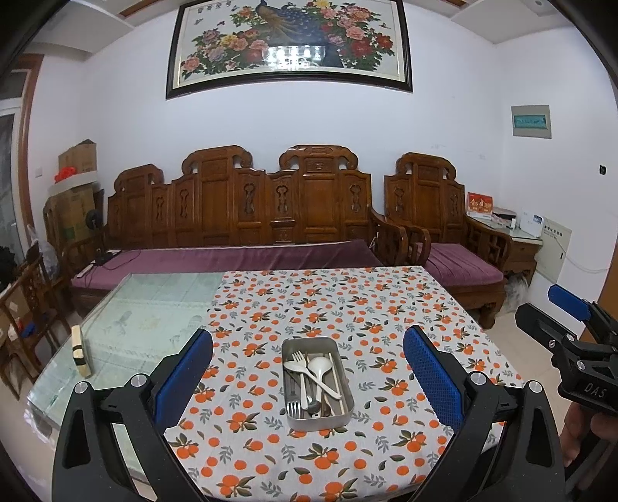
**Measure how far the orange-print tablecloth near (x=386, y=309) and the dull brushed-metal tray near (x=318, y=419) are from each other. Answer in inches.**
17.9 in.

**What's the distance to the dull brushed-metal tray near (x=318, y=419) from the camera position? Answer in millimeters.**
338 mm.

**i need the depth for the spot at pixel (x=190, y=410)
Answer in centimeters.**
37.3 cm.

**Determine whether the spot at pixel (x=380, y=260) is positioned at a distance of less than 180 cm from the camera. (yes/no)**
Yes.

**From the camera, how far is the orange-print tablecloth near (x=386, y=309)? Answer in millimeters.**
711 mm.

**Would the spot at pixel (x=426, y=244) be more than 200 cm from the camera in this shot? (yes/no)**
No.

